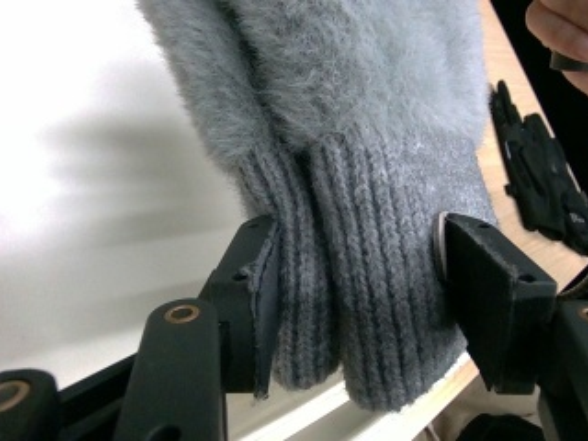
> What's the length of the vector from the spot at pixel (410, 346) to the spot at pixel (414, 217)? Answer in centimetres. Number only.
2.9
> Would you say the spot at pixel (67, 285) sits under 30 cm away from the camera?
yes
> Give me the depth of the spot at pixel (414, 217). Answer in centimetres. Number only.
8.9
> Determine whether the spot at pixel (282, 162) is positioned at a distance of less than 5 cm from the camera.
no
> What's the z-distance of the spot at pixel (265, 164) from the camera? Answer in centimetres. Number only.
9.6
> What's the distance to the spot at pixel (10, 179) from the camera position? Answer in centimetres. Number only.
17.3
> Distance of the spot at pixel (410, 346) from the lens? Answer in centimetres. Number only.
8.8
